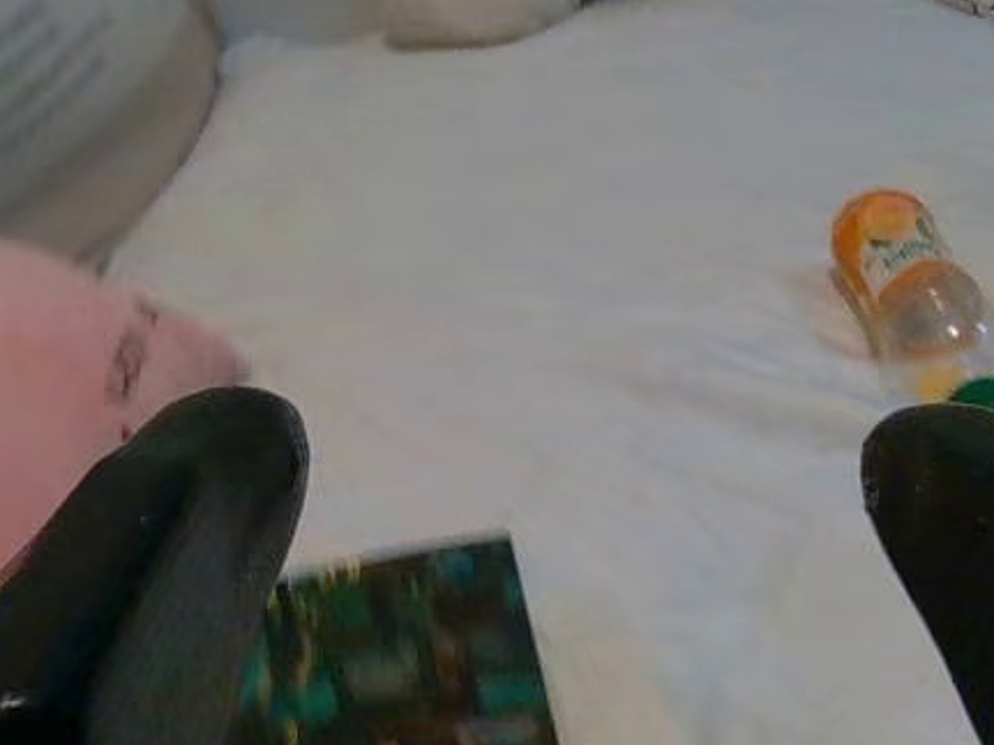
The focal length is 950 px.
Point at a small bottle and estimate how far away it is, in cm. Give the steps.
Location: (928, 317)
Opposite edges: (870, 341), (979, 286)
Apparent size = √((979 − 870)² + (341 − 286)²) = 122 px
Physical size ≈ 6.0 cm
Depth = focal length × physical size / apparent size = 950 × 6.0 / 122 = 46.7 cm
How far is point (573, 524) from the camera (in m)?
0.425
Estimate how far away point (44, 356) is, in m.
0.396
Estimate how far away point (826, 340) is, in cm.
50.6
